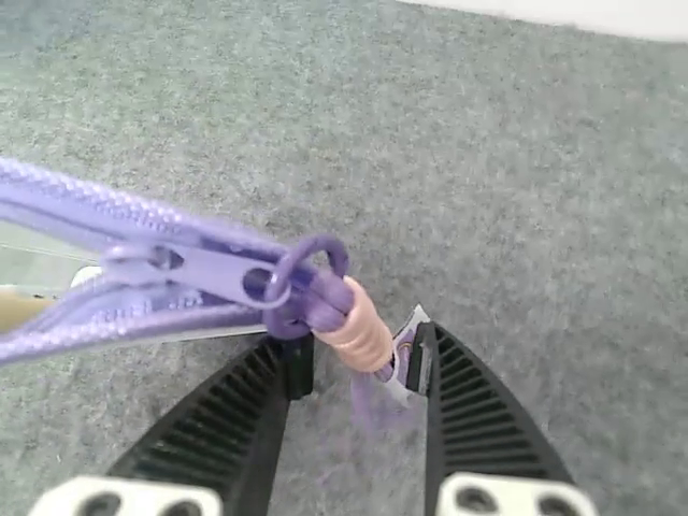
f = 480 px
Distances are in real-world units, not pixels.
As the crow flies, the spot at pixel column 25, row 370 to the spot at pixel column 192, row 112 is 20 centimetres.
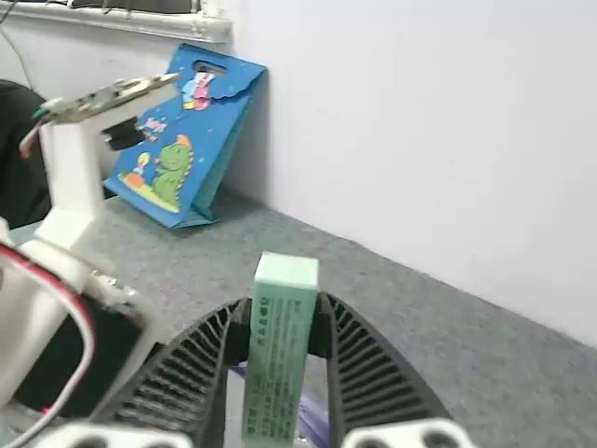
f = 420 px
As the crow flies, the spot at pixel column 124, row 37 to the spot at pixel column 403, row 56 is 62 centimetres.
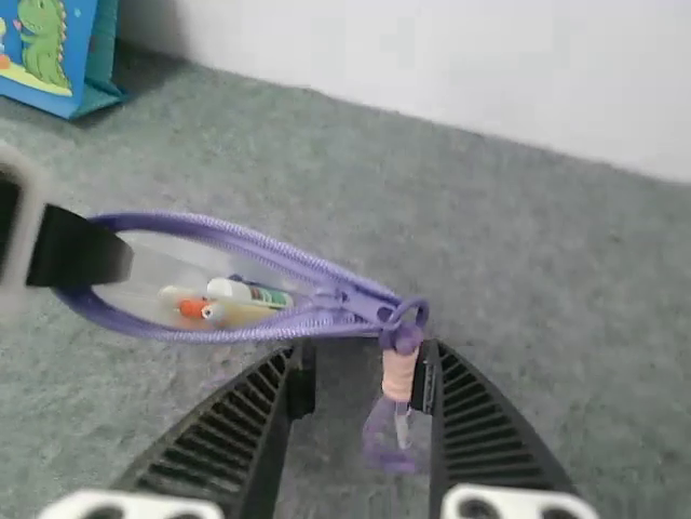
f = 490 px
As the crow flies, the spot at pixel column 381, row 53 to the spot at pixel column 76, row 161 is 32 centimetres.
